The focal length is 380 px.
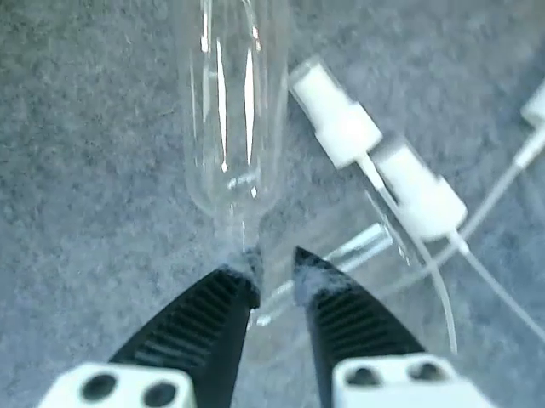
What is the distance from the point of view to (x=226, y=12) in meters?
0.16

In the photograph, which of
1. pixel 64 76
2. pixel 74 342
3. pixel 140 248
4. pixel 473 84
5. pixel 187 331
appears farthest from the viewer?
pixel 74 342

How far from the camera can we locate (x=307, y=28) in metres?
0.16

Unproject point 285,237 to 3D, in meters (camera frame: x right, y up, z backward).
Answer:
(0.007, -0.018, -0.191)

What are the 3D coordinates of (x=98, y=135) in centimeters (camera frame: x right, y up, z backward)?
(-8.5, 3.2, -18.8)

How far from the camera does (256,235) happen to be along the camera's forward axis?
0.19 metres

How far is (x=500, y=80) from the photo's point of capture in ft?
0.51

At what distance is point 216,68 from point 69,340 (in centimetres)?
18.3

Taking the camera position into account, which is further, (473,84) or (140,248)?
(140,248)

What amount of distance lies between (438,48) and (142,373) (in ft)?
0.51

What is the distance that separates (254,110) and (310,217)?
5.7 cm

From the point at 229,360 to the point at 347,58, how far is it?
126 mm

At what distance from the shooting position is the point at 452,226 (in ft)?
0.52

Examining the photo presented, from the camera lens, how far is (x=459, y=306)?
190 millimetres

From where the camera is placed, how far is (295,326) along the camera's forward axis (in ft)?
0.68

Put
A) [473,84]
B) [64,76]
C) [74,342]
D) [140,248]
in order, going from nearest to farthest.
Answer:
[473,84] → [64,76] → [140,248] → [74,342]

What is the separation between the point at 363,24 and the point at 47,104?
151 millimetres

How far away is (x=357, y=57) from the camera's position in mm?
161

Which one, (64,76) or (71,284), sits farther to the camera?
(71,284)

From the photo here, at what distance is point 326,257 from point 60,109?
0.487ft

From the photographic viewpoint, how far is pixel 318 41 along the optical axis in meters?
0.16

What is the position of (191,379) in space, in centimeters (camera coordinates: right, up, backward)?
(-1.6, -3.5, -7.7)
